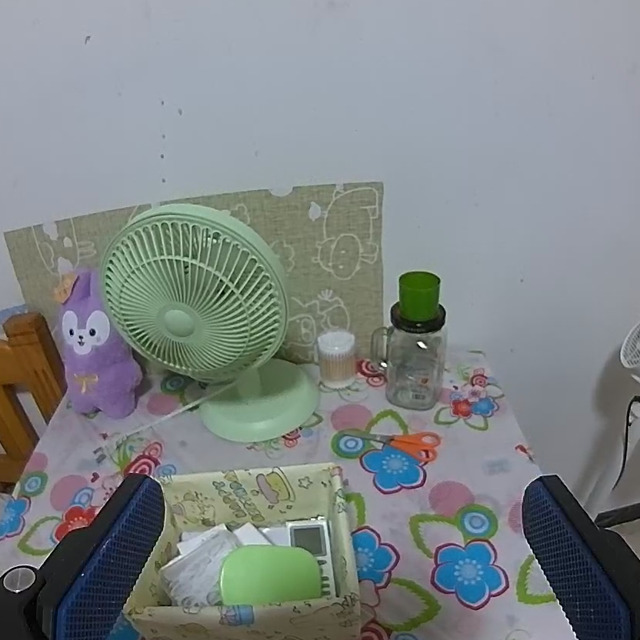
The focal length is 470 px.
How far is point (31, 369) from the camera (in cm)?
68.6
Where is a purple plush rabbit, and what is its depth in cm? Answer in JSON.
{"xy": [104, 372], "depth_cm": 62.9}
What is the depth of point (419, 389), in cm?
62.7
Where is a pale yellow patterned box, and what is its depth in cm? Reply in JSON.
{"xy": [261, 497], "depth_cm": 45.6}
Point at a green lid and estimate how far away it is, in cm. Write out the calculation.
Location: (420, 285)
Endpoints: (419, 271), (419, 321)
Apparent size = 321 - 271 = 50 px
True size ≈ 6.4 cm
Distance = focal length * true size / apparent size = 470 * 6.4 / 50 = 60.2 cm
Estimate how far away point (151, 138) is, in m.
0.559
